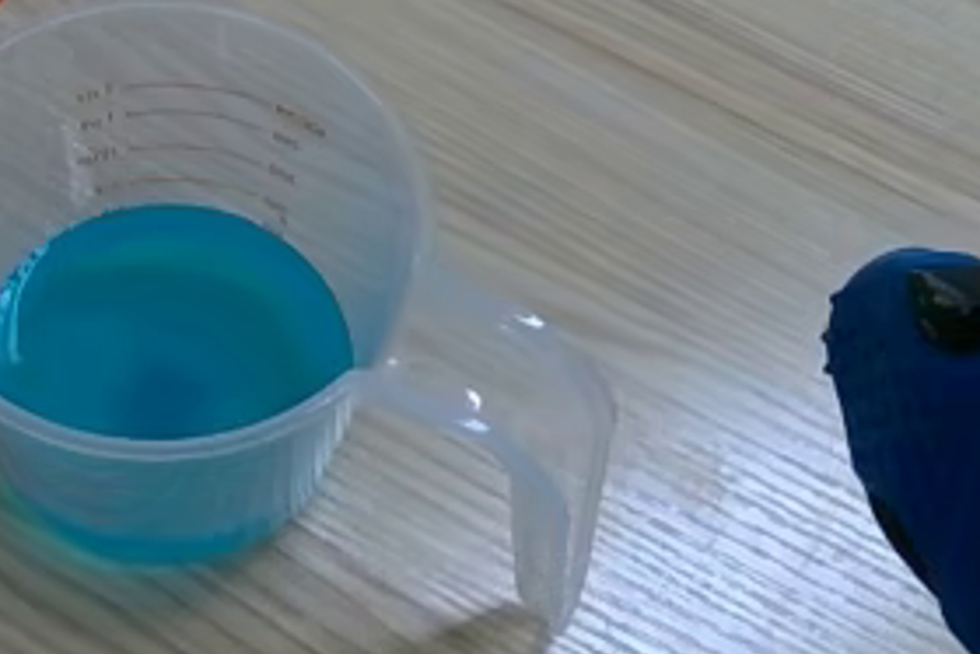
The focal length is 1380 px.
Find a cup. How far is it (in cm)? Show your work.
Location: (57, 124)
Endpoints: (199, 562), (282, 30)
Span in pixels = sqrt((282 - 199)**2 + (562 - 30)**2) = 538 px
Physical span ~ 11.0 cm
Depth = focal length * physical span / span in pixels = 1380 * 11.0 / 538 = 28.2 cm
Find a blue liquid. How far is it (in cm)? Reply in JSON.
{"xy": [159, 323], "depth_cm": 30.4}
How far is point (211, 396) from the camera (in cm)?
30.1
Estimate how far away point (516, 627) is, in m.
0.30
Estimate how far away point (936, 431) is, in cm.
9.9
